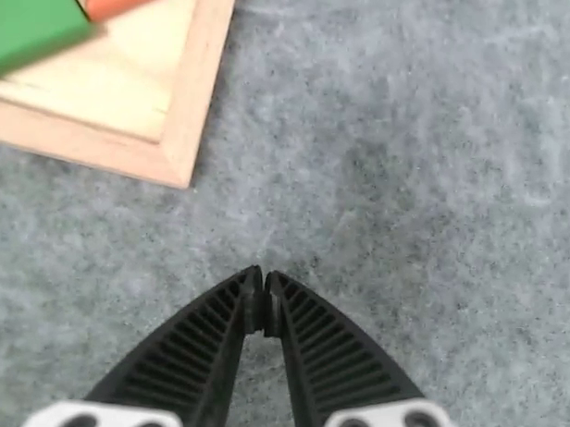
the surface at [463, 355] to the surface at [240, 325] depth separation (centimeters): 5.5
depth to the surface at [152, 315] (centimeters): 12.8
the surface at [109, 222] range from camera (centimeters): 12.3
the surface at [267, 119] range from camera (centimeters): 13.8
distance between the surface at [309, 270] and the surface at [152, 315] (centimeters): 5.2
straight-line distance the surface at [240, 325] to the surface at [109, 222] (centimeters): 4.9
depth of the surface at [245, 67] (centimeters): 13.5
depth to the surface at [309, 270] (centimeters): 14.3
